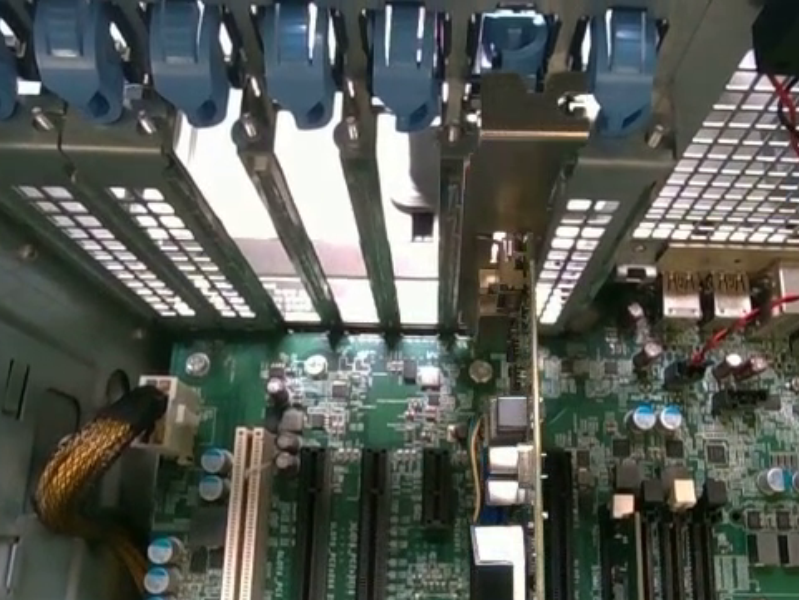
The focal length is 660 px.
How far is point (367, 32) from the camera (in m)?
0.119
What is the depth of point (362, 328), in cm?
23.3
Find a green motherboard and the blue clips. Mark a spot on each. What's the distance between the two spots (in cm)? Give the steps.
Green motherboard: at (786, 491), depth ~ 22.5 cm
Blue clips: at (406, 59), depth ~ 11.6 cm
Offset across the image ~ 15.5 cm
Depth offset = 22.5 - 11.6 = 10.9 cm
Straight-line distance = sqrt(offset across the image**2 + depth offset**2) = sqrt(15.5**2 + 10.9**2) = 18.9 cm
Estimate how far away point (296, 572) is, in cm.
21.4
